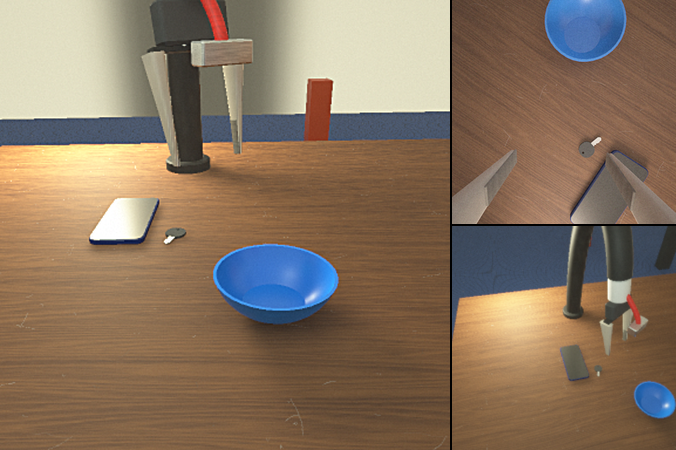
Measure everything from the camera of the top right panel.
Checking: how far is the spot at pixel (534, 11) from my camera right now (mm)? About 208 millimeters
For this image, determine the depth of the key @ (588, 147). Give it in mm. About 208 millimeters
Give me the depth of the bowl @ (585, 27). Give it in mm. About 203 millimeters
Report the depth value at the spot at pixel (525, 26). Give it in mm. About 209 millimeters
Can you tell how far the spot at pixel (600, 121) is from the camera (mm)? About 210 millimeters
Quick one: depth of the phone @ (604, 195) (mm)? About 204 millimeters
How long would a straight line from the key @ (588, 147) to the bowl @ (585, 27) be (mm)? About 206 millimeters
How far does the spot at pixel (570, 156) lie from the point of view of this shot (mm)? About 212 millimeters
